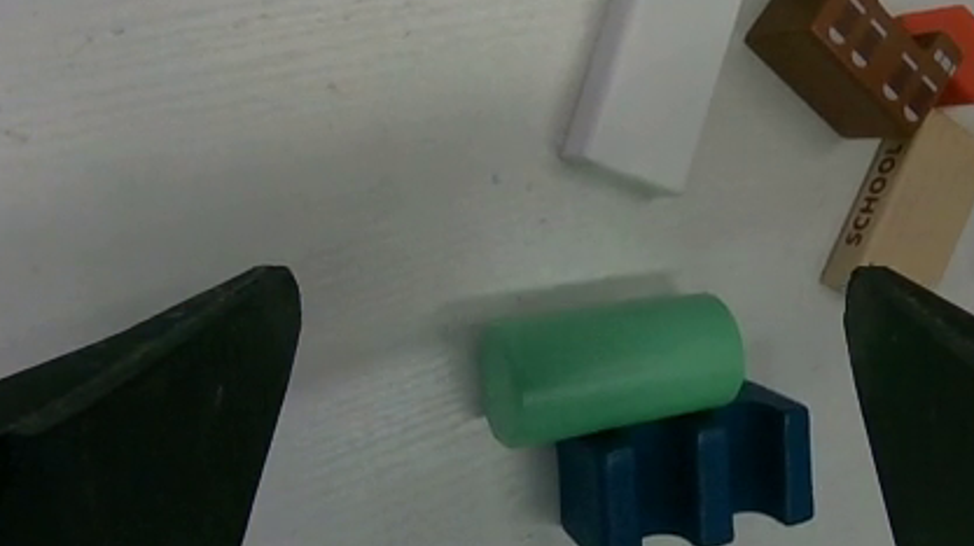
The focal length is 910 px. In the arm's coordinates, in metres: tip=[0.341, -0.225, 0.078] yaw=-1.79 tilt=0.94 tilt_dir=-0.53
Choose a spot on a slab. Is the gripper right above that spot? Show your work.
Slab: at (655, 64)
Going straight down, the gripper lands at: (447, 292)
Error right in the picture ≈ 0.050 m
Error up in the picture ≈ 0.057 m
Picture right, in the arm's axes = (cos(yaw), sin(yaw)) = (cos(-1.79), sin(-1.79)) = (-0.217, -0.976)
Picture up, in the arm's axes = (-sin(yaw), cos(yaw)) = (0.976, -0.217)
Move = error right × picture right + error up × picture up = 0.050 × (-0.217, -0.976) + 0.057 × (0.976, -0.217) = (0.045, -0.061) m
Target = tip + move = (0.341, -0.225) + (0.045, -0.061) = (0.386, -0.286) m
Length of the move = √(0.045² + (-0.061)²) = 0.076 m
Lined up (within 0.02 m)? 0.076 ≥ 0.02, so no
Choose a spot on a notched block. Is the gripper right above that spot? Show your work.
Notched block: at (685, 481)
Going straight down, the gripper lands at: (447, 292)
Error right in the picture ≈ 0.053 m
Error up in the picture ≈ -0.047 m
Picture right, in the arm's axes = (cos(yaw), sin(yaw)) = (cos(-1.79), sin(-1.79)) = (-0.217, -0.976)
Picture up, in the arm's axes = (-sin(yaw), cos(yaw)) = (0.976, -0.217)
Move = error right × picture right + error up × picture up = 0.053 × (-0.217, -0.976) + (-0.047) × (0.976, -0.217) = (-0.057, -0.042) m
Target = tip + move = (0.341, -0.225) + (-0.057, -0.042) = (0.284, -0.267) m
Length of the move = √((-0.057)² + (-0.042)²) = 0.071 m
Lined up (within 0.02 m)? 0.071 ≥ 0.02, so no
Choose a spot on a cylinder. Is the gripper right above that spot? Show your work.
Cylinder: at (610, 365)
Going straight down, the gripper lands at: (447, 292)
Error right in the picture ≈ 0.032 m
Error up in the picture ≈ -0.015 m
Picture right, in the arm's axes = (cos(yaw), sin(yaw)) = (cos(-1.79), sin(-1.79)) = (-0.217, -0.976)
Picture up, in the arm's axes = (-sin(yaw), cos(yaw)) = (0.976, -0.217)
Move = error right × picture right + error up × picture up = 0.032 × (-0.217, -0.976) + (-0.015) × (0.976, -0.217) = (-0.022, -0.028) m
Target = tip + move = (0.341, -0.225) + (-0.022, -0.028) = (0.319, -0.253) m
Length of the move = √((-0.022)² + (-0.028)²) = 0.036 m
Lined up (within 0.02 m)? 0.036 ≥ 0.02, so no
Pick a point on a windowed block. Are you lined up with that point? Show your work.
Windowed block: at (844, 38)
Going straight down, the gripper lands at: (447, 292)
Error right in the picture ≈ 0.094 m
Error up in the picture ≈ 0.064 m
Picture right, in the arm's axes = (cos(yaw), sin(yaw)) = (cos(-1.79), sin(-1.79)) = (-0.217, -0.976)
Picture up, in the arm's axes = (-sin(yaw), cos(yaw)) = (0.976, -0.217)
Move = error right × picture right + error up × picture up = 0.094 × (-0.217, -0.976) + 0.064 × (0.976, -0.217) = (0.042, -0.106) m
Target = tip + move = (0.341, -0.225) + (0.042, -0.106) = (0.383, -0.331) m
Length of the move = √(0.042² + (-0.106)²) = 0.114 m
Lined up (within 0.02 m)? 0.114 ≥ 0.02, so no
